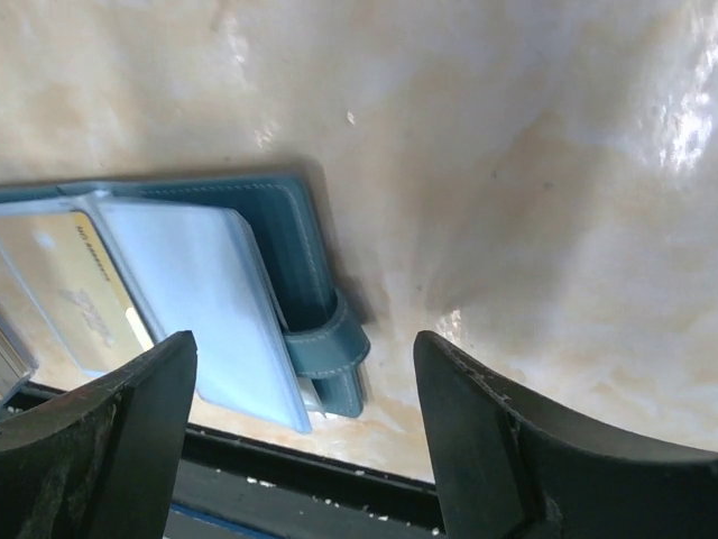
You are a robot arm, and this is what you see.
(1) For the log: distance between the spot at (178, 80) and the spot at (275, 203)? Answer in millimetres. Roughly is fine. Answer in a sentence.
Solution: The spot at (178, 80) and the spot at (275, 203) are 44 mm apart.
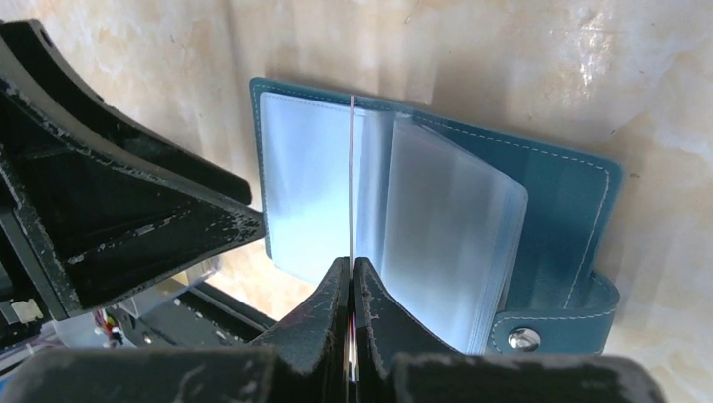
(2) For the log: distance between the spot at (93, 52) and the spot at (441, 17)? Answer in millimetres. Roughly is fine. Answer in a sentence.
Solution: The spot at (93, 52) and the spot at (441, 17) are 287 mm apart.
